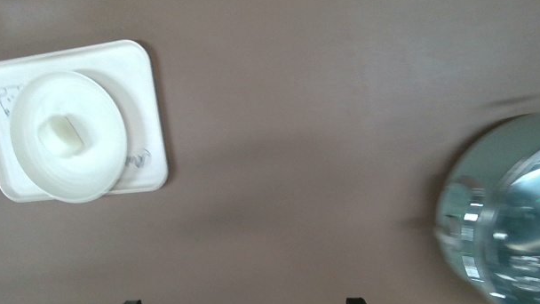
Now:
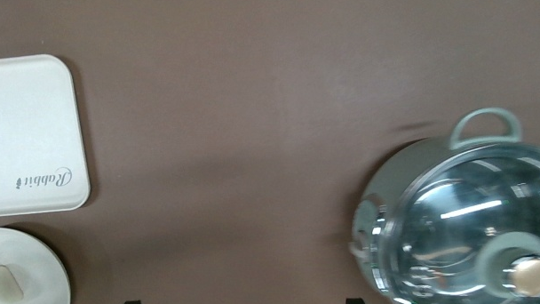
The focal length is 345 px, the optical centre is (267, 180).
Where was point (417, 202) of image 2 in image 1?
[512, 185]
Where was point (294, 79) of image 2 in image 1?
[374, 53]
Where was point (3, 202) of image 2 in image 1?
[91, 182]
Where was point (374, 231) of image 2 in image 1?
[466, 217]
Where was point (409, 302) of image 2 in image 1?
[507, 295]
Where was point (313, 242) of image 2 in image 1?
[390, 226]
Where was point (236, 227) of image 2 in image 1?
[310, 209]
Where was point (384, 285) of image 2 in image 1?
[478, 274]
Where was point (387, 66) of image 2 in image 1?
[482, 33]
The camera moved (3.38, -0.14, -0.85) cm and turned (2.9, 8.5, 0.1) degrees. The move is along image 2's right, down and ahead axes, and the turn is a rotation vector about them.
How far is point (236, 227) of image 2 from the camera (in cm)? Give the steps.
In image 1: (310, 209)
Lens distortion: small
Corrected for the turn = (310, 209) rotated by (-2.9, -8.5, -0.1) degrees = (259, 226)
Shift in x = 259 - 236 = 23 px
Pixels from centre = 259 - 267 = -8 px
Depth = (focal length * move right - pixels from centre * move ahead) / shift = (345 * 3.38 - (-8) * (-0.85)) / 23 = (1166.1 - 6.8) / 23 = 1159.3 / 23 = 50.4 cm
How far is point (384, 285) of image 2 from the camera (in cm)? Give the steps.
In image 1: (478, 274)
Lens distortion: small
Corrected for the turn = (478, 274) rotated by (-2.9, -8.5, -0.1) degrees = (416, 285)
Shift in x = 416 - 384 = 32 px
Pixels from centre = 416 - 267 = 149 px
Depth = (focal length * move right - pixels from centre * move ahead) / shift = (345 * 3.38 - 149 * (-0.85)) / 32 = (1166.1 - (-126.65)) / 32 = 1292.75 / 32 = 40.4 cm
